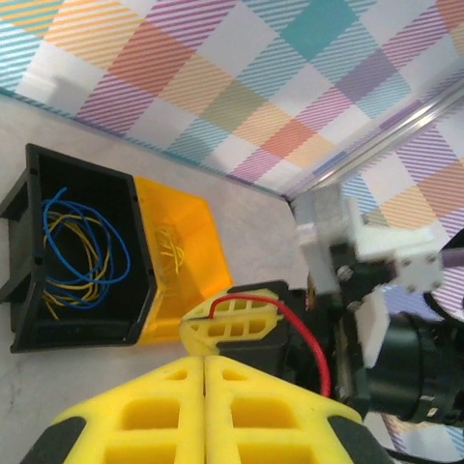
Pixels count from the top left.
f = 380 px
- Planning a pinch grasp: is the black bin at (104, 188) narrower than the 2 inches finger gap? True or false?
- False
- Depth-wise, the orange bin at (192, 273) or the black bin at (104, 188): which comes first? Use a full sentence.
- Between the orange bin at (192, 273) and the black bin at (104, 188), the one that comes first in depth is the black bin.
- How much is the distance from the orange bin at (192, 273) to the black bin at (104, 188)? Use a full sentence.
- The segment joining the orange bin at (192, 273) and the black bin at (104, 188) has a length of 6.4 inches.
